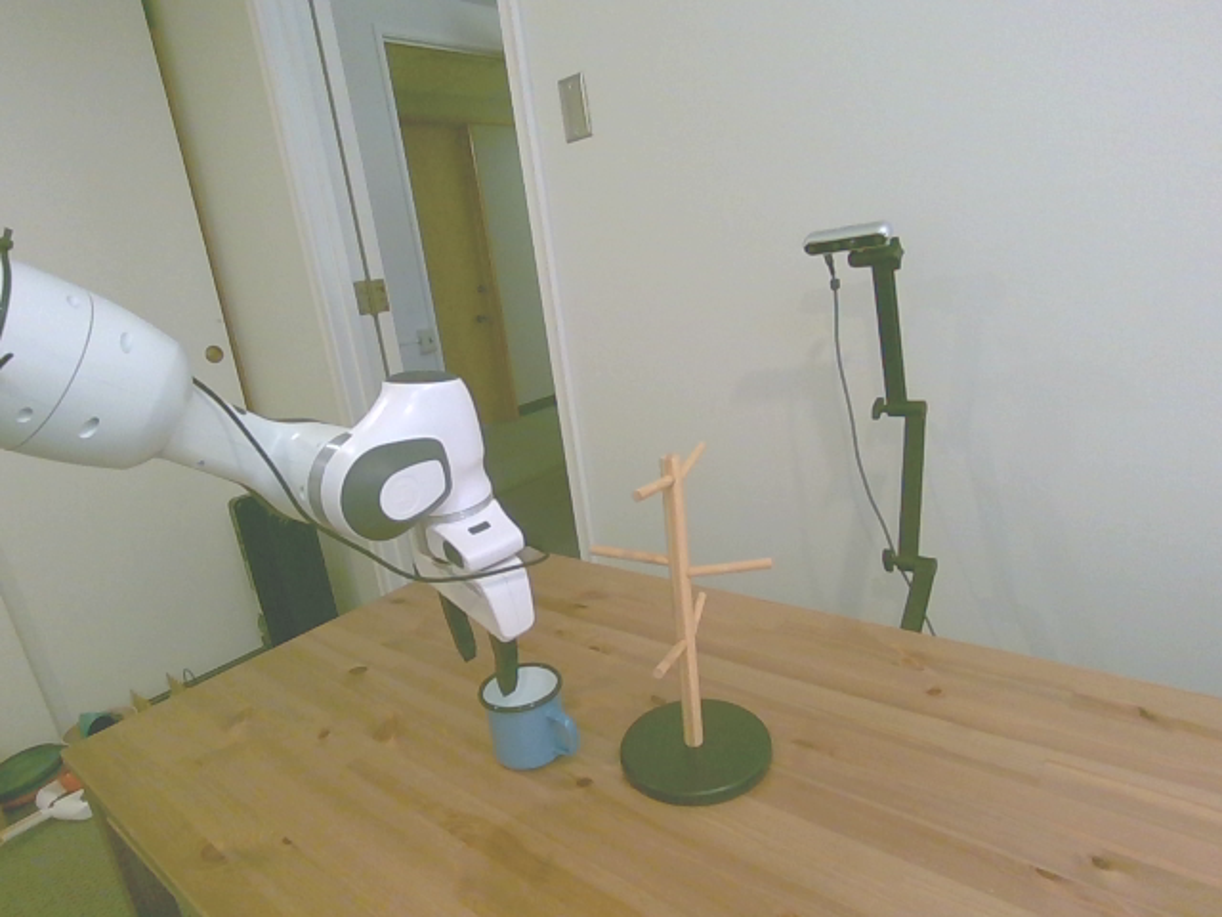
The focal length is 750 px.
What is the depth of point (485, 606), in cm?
73.3
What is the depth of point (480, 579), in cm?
70.4
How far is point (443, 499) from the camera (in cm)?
68.4
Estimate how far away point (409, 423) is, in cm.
66.8
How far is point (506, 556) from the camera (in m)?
0.71
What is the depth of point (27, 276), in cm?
43.4
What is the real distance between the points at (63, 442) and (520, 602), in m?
0.39
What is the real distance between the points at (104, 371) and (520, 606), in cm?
39.7
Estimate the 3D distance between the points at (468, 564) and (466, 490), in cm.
7.4
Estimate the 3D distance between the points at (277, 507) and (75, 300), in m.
0.28
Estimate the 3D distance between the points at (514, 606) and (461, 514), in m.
0.10
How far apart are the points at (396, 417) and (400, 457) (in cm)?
4.4
